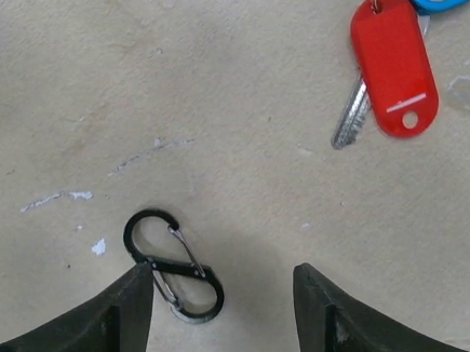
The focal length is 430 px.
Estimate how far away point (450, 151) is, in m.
0.153
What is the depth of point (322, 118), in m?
0.153
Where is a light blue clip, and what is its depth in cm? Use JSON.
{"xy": [426, 7], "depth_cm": 13.7}
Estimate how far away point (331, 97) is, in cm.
15.1
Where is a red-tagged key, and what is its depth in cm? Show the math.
Position in the image: (387, 36)
Endpoints: (377, 1), (413, 136)
Apparent size = √((413 - 377)² + (136 - 1)²) = 140 px
Actual size ≈ 4.7 cm
Depth = focal length · actual size / apparent size = 430 · 4.7 / 140 = 14.4 cm
